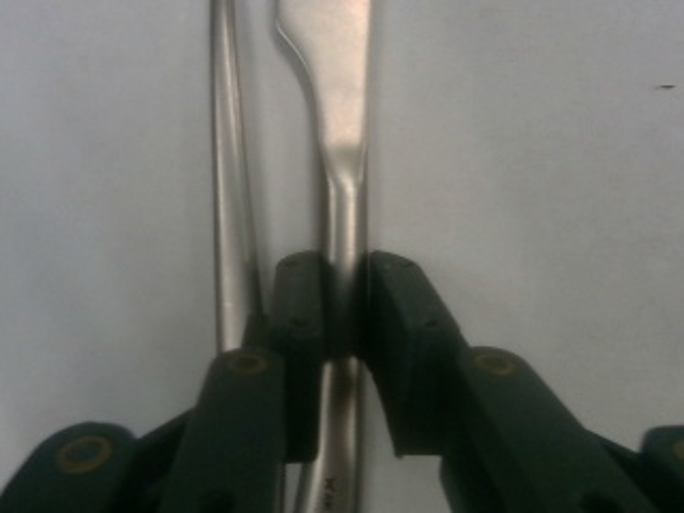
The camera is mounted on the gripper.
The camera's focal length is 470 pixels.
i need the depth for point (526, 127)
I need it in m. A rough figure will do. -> Close to 0.11 metres.
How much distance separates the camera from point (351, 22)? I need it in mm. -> Depth: 88 millimetres.
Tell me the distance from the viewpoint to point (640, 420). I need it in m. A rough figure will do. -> Its depth is about 0.12 metres.
